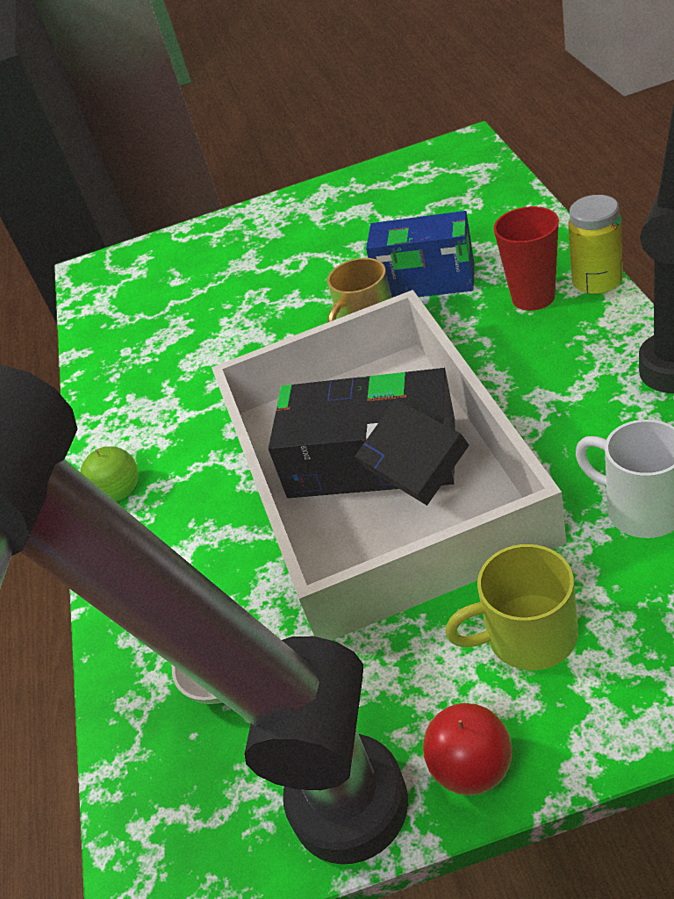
### In this picture, how far from the camera is the box @ 342,426, in inches? Number only.
39.5

### What's the range from the camera to the jar @ 595,244, in inches? Number only.
44.9

### I want to know how far the cup @ 530,255 is from the camera. Measure in inches. Number only.
44.7

### Please report the distance between the lens and the spot at pixel 536,624. Measure in inches. Number only.
31.4

### I want the one farther from the camera, the spot at pixel 210,97 or the spot at pixel 103,475.
spot at pixel 210,97

### What's the distance to the spot at pixel 139,716 from the camera position, in inches? Number only.
35.5

### How far does the camera sit from the spot at pixel 303,801, in inches? Number only.
30.2

### Which would the camera see as farther away: the spot at pixel 240,662 or the spot at pixel 104,449?
spot at pixel 104,449

